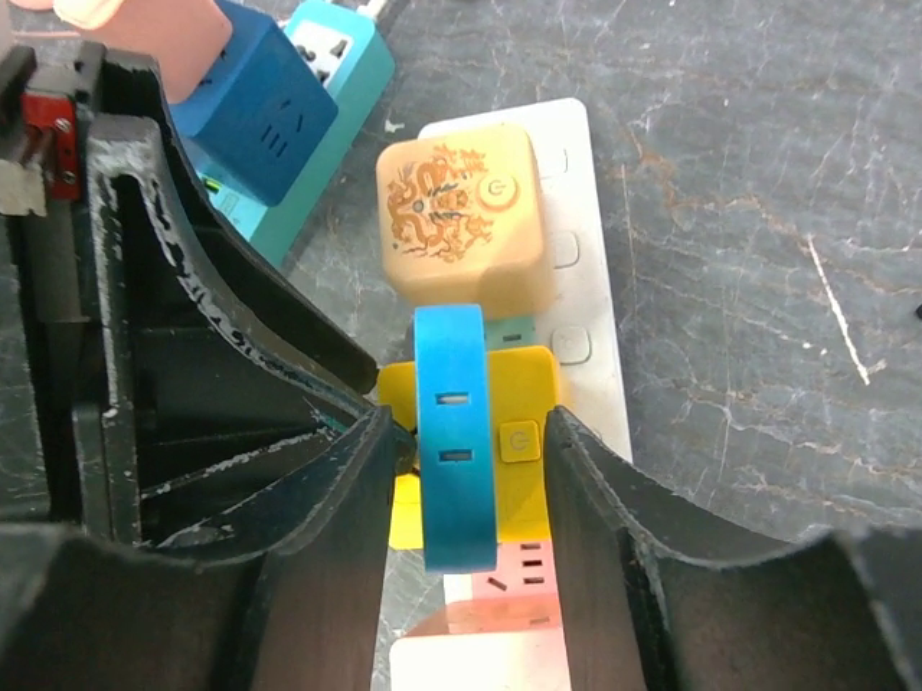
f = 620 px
Moving the plug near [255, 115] which way, right or left, would make it less off-centre in the picture?
=> Right
Would you be wrong to say the plug is in neither the centre nor the left of the picture?
=> Yes
